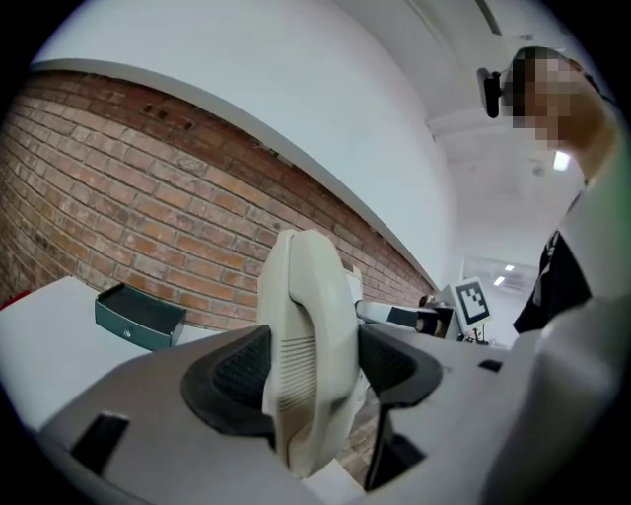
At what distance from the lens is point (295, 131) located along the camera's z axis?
0.383 metres

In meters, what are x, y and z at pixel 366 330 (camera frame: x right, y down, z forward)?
(0.029, 0.045, 0.078)

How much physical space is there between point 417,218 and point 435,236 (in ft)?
1.761

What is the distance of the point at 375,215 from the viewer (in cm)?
65.8

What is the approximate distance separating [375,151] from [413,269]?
123.3 cm

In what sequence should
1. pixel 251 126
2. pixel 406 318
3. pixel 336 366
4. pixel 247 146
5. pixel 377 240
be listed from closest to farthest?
pixel 336 366, pixel 406 318, pixel 251 126, pixel 247 146, pixel 377 240

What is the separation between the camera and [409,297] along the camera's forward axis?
55.88 inches

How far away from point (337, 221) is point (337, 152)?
1.024 feet

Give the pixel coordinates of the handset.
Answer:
(302, 335)

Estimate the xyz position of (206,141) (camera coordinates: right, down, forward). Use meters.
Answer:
(-0.361, -0.369, 0.360)

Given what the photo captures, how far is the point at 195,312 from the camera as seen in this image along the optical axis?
1.367 ft

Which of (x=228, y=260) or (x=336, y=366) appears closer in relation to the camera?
(x=336, y=366)

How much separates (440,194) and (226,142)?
1799 millimetres

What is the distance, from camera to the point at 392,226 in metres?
0.741

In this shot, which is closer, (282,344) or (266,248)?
(282,344)

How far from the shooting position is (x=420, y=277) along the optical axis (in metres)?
1.525

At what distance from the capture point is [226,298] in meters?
0.474

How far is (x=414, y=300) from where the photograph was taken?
1.533 m
